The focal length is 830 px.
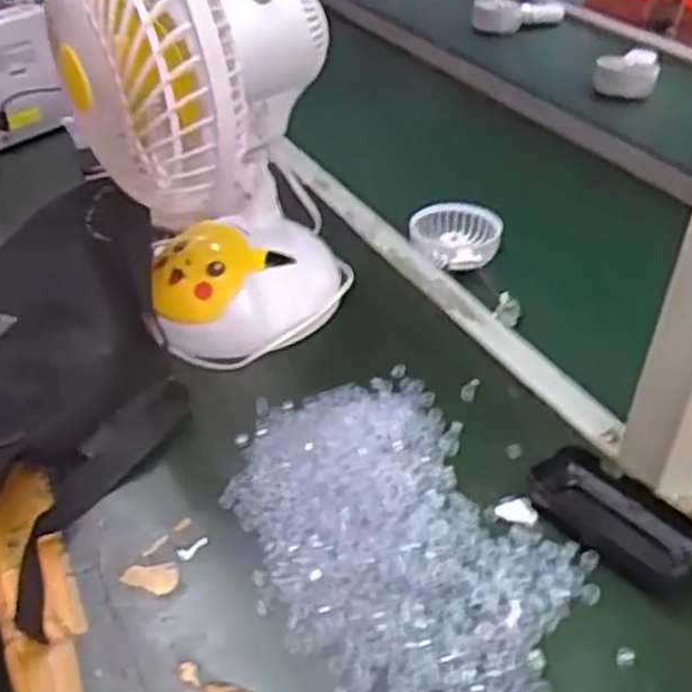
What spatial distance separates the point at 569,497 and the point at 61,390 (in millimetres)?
345

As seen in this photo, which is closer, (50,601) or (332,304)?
(50,601)

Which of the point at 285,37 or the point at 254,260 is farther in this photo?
the point at 254,260

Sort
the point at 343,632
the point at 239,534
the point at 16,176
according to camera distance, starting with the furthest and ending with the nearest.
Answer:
the point at 16,176 > the point at 239,534 > the point at 343,632

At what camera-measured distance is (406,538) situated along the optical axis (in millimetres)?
505

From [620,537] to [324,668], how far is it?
19.8 cm

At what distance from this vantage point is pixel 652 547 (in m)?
0.498

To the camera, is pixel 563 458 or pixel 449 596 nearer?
pixel 449 596

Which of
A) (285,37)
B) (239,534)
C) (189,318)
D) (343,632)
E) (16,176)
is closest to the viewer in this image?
(343,632)

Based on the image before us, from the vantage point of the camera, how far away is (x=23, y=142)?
39.49 inches

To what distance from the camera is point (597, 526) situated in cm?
51.7

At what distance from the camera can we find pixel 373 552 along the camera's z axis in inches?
19.60

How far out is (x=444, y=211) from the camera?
2.790 ft

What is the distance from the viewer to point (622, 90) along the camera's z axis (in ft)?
4.046

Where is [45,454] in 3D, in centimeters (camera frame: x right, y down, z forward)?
(-19.7, 7.1, 53.6)

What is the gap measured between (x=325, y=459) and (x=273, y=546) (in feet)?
0.247

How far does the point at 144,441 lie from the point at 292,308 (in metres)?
0.159

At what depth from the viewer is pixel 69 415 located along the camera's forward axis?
53.3 centimetres

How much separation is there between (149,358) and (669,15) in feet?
4.055

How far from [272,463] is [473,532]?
140mm

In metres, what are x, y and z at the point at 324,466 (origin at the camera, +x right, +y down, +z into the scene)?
(-0.014, 0.080, 0.549)

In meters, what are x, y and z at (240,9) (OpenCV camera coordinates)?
(-0.073, -0.232, 0.576)

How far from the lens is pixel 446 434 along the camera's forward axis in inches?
23.06
